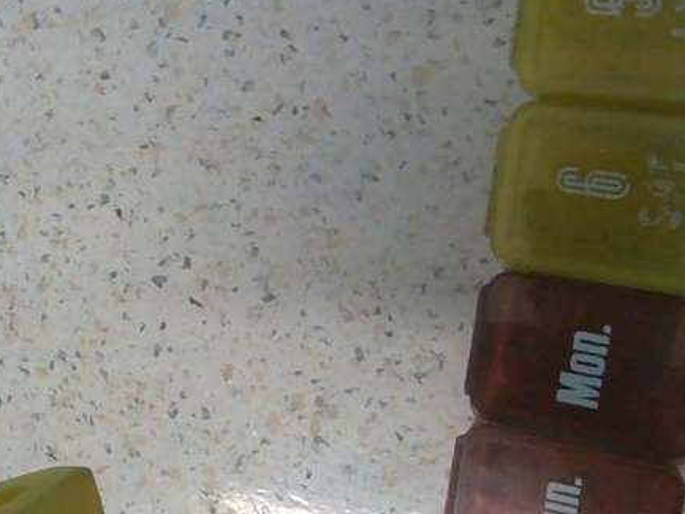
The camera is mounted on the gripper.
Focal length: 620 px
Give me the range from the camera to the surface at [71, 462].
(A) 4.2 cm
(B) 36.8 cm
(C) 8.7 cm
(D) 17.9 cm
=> (D) 17.9 cm
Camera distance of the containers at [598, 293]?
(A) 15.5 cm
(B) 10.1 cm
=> (B) 10.1 cm
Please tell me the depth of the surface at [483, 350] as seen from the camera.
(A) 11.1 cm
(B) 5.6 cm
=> (A) 11.1 cm
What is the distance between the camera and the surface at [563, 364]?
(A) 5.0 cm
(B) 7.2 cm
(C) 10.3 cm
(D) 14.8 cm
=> (C) 10.3 cm
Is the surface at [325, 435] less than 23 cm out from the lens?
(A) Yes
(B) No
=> (A) Yes
